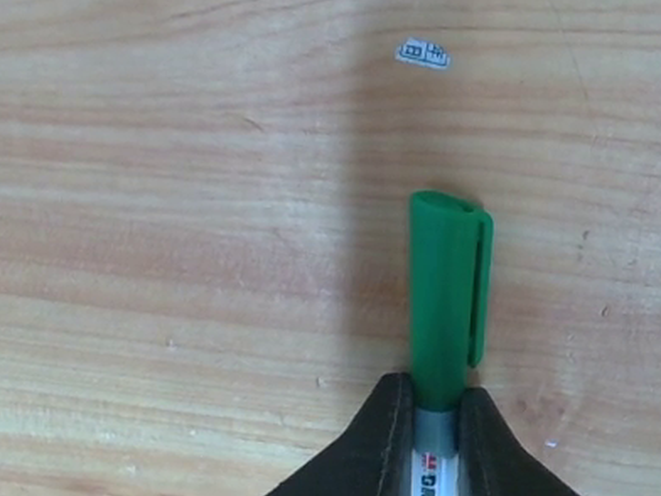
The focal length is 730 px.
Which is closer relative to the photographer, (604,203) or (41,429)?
(604,203)

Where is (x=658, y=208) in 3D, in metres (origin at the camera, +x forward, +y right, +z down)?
(0.124, 0.059, -0.007)

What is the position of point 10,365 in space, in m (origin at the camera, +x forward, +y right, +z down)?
(0.160, -0.065, 0.025)

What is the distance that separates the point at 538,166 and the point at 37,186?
0.297 feet

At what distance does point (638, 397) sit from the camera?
0.140m

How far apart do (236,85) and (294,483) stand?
70mm

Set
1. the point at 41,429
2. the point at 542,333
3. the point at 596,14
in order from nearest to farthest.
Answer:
the point at 596,14
the point at 542,333
the point at 41,429

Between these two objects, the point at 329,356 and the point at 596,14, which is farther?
the point at 329,356

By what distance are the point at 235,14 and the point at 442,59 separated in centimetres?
3.4

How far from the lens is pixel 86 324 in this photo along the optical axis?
15.3 cm

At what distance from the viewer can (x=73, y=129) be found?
0.136 metres

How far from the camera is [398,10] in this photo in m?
0.119

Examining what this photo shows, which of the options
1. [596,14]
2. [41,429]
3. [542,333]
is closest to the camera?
[596,14]

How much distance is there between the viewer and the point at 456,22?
0.388 ft

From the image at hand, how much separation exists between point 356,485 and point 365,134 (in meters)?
0.064

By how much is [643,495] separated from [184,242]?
0.111 meters

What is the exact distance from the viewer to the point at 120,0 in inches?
4.96

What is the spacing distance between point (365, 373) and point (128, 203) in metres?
0.055

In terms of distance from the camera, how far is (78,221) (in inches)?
5.66

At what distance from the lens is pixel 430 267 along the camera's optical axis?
0.420ft

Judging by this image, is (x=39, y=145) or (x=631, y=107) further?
(x=39, y=145)

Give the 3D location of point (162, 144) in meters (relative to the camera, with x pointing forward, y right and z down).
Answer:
(0.135, -0.029, -0.018)

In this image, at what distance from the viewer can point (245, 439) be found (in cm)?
15.9
